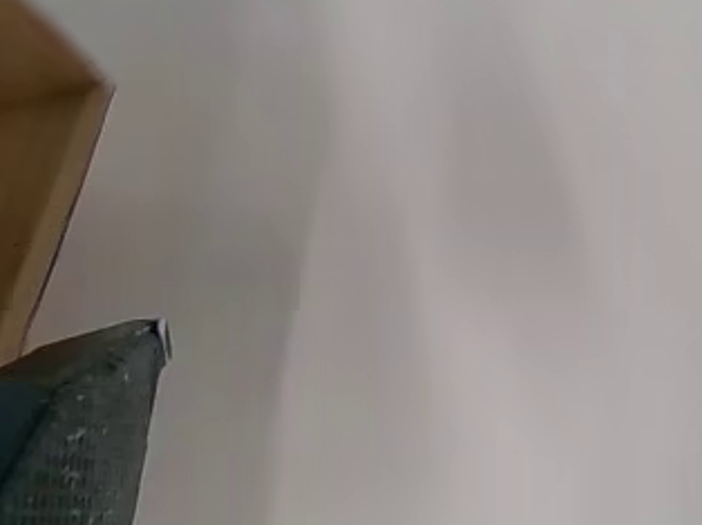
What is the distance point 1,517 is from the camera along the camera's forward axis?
63 mm

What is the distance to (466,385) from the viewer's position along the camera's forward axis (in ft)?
0.521

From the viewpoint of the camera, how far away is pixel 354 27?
0.628 feet

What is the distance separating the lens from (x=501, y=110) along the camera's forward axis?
0.613 feet

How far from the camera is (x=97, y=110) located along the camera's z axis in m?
0.141

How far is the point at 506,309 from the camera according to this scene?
0.167 m

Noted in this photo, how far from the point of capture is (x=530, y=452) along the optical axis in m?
0.152

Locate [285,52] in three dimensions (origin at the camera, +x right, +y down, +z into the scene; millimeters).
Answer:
(-13, -43, 184)

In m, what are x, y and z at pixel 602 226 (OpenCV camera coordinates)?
(0.052, -0.007, 0.177)

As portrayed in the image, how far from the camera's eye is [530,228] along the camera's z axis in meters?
0.176

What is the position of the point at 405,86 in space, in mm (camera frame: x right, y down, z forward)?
(12, -37, 187)

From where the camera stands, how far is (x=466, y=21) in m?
0.195
